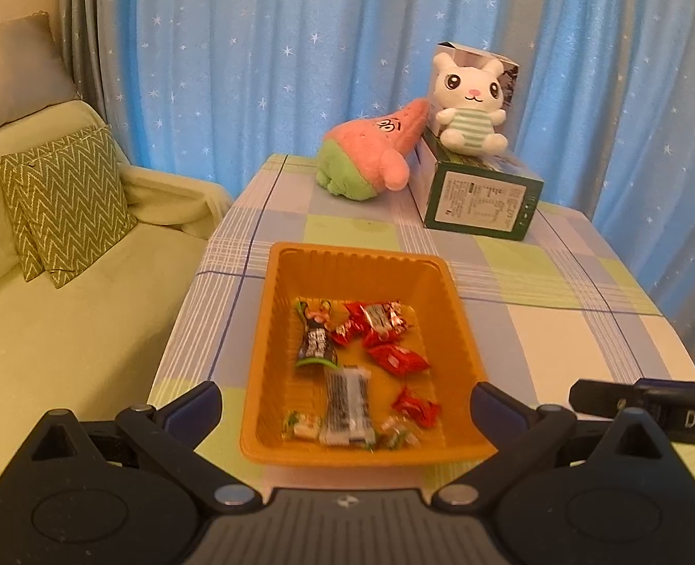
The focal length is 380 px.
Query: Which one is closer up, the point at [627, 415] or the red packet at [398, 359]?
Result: The point at [627, 415]
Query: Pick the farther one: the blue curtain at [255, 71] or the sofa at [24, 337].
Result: The blue curtain
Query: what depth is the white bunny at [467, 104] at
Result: About 565 millimeters
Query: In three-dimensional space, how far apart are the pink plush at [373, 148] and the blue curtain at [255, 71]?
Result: About 565 millimeters
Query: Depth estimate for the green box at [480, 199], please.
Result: About 622 millimeters
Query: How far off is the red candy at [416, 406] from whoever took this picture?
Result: About 358 millimeters
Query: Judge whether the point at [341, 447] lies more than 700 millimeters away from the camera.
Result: No
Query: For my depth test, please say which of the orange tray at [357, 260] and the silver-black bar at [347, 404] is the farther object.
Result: The orange tray
